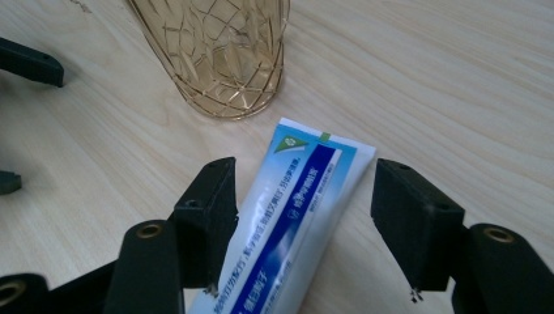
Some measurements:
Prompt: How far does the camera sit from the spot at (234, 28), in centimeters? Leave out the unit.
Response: 12.7

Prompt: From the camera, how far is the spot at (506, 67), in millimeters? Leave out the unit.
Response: 186

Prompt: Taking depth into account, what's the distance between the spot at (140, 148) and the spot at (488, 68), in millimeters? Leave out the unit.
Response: 233

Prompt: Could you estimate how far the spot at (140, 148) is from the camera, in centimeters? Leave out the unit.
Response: 18.1

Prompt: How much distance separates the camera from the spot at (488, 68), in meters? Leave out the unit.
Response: 0.187

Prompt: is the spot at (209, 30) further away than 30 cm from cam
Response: no

